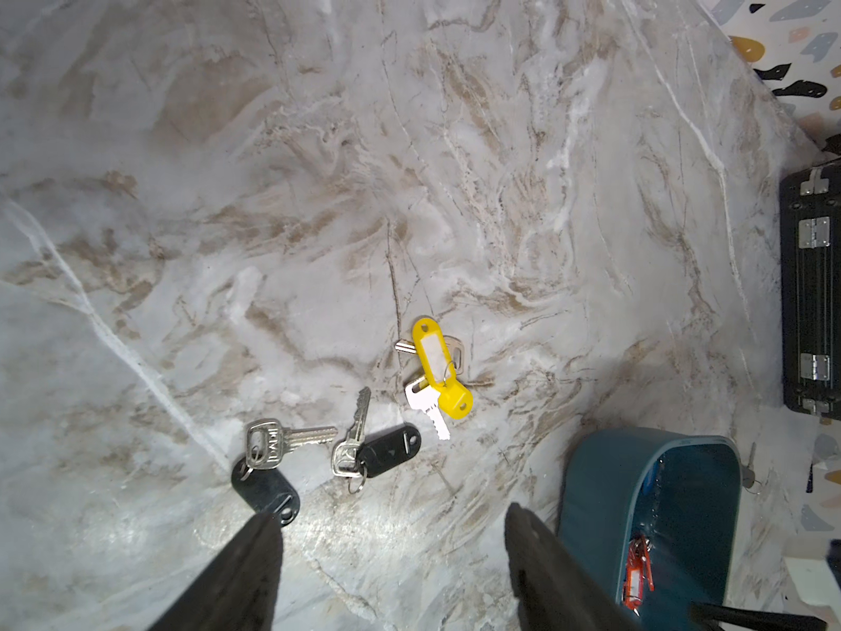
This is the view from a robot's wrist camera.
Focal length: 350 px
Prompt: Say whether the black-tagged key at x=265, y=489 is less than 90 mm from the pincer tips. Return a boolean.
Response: False

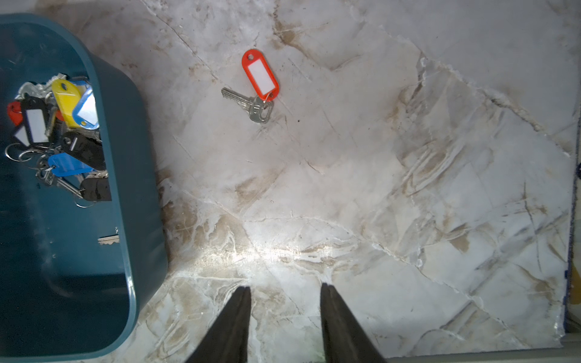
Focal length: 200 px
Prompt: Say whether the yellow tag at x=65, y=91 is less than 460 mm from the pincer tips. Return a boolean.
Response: True

